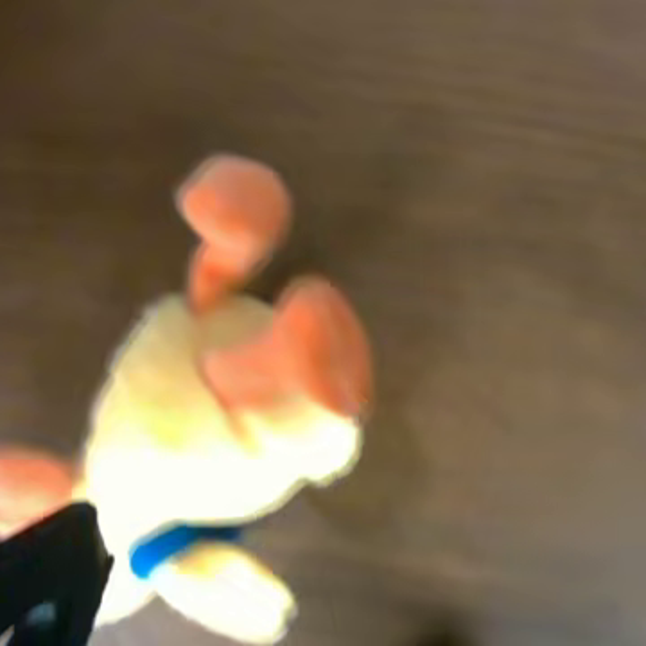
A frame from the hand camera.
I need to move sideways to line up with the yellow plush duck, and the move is 3.9 cm left.
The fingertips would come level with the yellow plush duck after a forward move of 5.4 cm.
